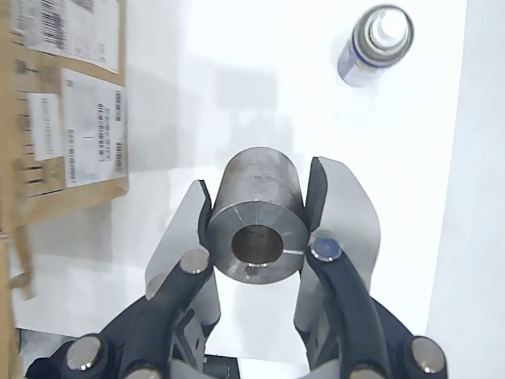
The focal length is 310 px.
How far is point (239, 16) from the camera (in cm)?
31.9
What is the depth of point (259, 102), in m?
0.328
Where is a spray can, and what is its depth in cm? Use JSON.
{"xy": [381, 39], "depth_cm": 20.8}
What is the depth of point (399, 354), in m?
0.071
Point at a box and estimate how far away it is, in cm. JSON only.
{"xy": [0, 23], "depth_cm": 18.9}
